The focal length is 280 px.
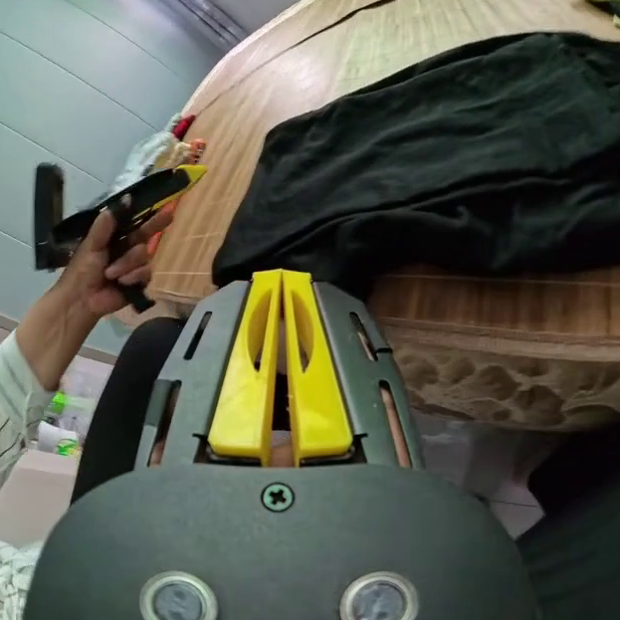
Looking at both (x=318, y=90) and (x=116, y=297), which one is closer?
(x=116, y=297)

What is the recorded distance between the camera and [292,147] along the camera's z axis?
356 millimetres

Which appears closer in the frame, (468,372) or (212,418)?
(212,418)

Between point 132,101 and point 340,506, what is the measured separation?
265.0cm

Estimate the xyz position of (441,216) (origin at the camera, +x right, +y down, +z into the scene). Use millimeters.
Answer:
(95, -65, 180)

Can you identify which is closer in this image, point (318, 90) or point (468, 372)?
point (468, 372)

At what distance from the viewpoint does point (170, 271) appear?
0.522 metres

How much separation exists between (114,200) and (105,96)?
233.7 cm

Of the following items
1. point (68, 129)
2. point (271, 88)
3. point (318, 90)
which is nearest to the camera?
point (318, 90)

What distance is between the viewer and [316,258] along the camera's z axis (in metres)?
0.237

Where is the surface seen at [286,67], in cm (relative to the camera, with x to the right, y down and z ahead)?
(-5.4, -68.8, 60.5)

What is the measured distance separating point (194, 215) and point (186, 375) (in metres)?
0.568

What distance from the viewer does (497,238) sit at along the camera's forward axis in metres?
0.165

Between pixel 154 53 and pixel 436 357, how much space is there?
9.742 feet

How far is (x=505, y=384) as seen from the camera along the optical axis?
0.605 feet

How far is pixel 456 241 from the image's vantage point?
0.174 meters

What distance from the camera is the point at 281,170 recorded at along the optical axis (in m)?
0.346

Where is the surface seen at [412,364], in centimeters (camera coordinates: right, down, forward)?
(8.6, 4.6, 22.3)

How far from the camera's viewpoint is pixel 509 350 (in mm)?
164

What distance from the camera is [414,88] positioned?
25.0cm

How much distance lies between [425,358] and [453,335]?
0.103 feet

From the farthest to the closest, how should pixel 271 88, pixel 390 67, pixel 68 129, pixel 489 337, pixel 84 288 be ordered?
pixel 68 129
pixel 271 88
pixel 390 67
pixel 84 288
pixel 489 337

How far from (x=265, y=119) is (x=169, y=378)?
64.4 centimetres
